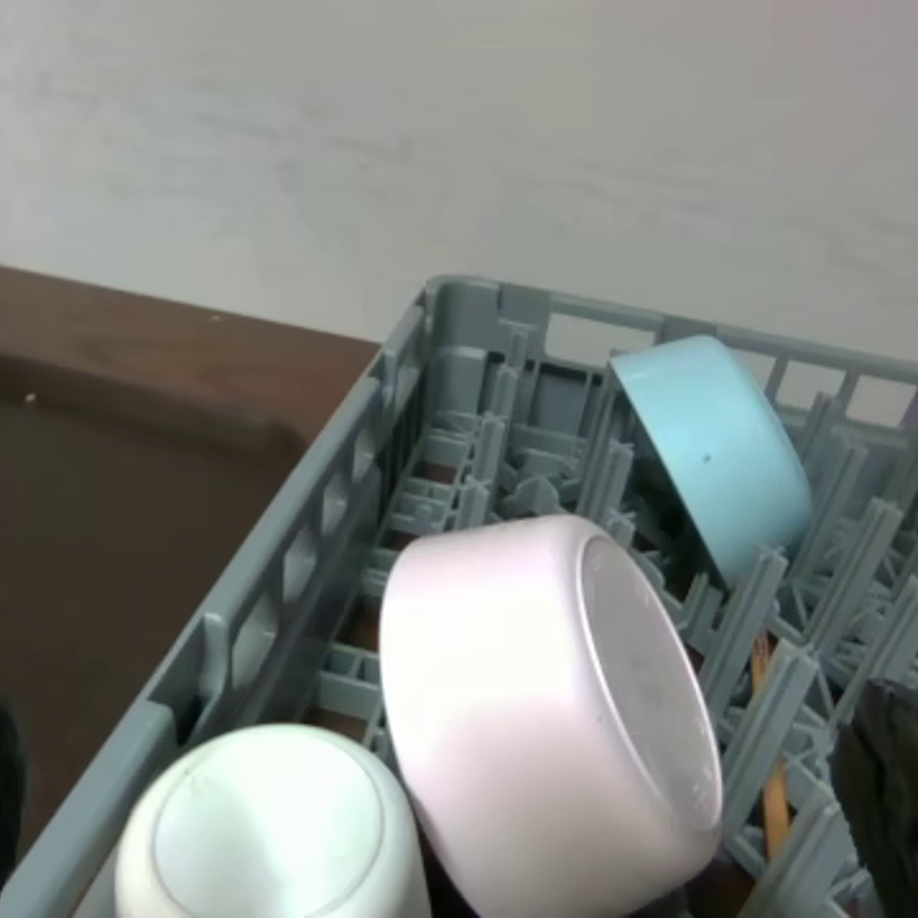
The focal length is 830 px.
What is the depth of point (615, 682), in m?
0.20
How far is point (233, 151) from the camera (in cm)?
58.5
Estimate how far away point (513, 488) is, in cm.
45.1
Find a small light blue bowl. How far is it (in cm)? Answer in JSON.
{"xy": [707, 416], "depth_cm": 33.3}
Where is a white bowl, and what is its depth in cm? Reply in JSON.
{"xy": [554, 740], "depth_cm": 18.9}
